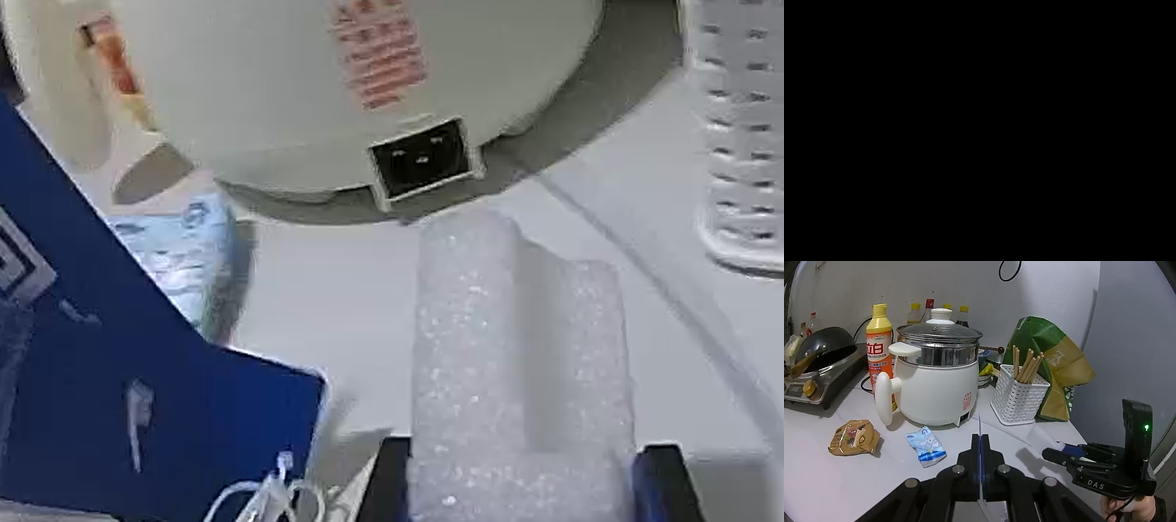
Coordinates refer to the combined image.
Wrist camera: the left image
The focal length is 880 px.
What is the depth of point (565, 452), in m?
0.11
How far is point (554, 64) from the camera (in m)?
0.30
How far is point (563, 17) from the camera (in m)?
0.29
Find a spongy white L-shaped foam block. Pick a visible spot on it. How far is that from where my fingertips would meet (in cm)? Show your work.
Where the fingertips would meet: at (532, 475), depth ≈ 12.9 cm
Spongy white L-shaped foam block: at (519, 423), depth ≈ 11.2 cm
Forward = object depth - fingertip depth = 11.2 - 12.9 = -1.7 cm
Right of the fingertips ≈ -0.2 cm
Down from the fingertips ≈ -1.2 cm
Straight-line distance = √(forward² + right² + down²) = √((-1.7)² + (-0.2)² + (-1.2)²) = 2.1 cm
